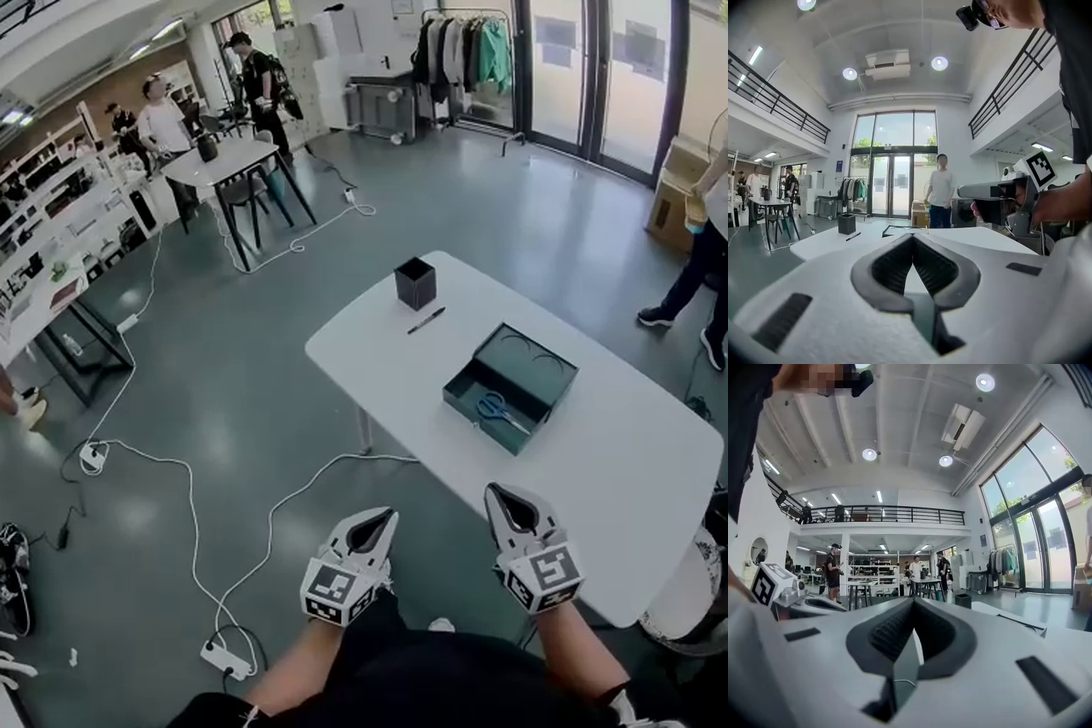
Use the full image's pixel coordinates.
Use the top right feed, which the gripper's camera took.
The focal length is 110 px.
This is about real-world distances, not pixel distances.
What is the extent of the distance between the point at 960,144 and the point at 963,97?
2.156 meters

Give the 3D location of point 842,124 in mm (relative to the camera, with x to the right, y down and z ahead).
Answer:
(-3028, -2574, 4029)

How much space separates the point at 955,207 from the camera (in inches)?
114.98

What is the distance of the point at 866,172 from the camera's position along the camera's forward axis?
406.4cm

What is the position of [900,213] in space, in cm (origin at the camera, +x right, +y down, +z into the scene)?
(-36.6, 120.6, 397.5)

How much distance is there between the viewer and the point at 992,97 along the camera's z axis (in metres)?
2.198

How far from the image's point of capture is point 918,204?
11.478 ft

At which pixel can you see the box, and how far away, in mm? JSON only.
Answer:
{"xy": [904, 229], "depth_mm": 622}

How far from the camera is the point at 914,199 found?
4000 millimetres

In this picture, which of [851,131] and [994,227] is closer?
[994,227]

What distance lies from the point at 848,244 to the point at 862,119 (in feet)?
17.856

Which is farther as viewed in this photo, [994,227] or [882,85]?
[882,85]

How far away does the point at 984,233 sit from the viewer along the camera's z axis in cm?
63.7

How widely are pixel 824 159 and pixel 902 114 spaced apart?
156.86 inches

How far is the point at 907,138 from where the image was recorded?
418.3 cm

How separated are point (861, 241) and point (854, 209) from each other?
13.589ft

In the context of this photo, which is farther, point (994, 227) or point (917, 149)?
point (917, 149)

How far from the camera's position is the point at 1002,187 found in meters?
0.153
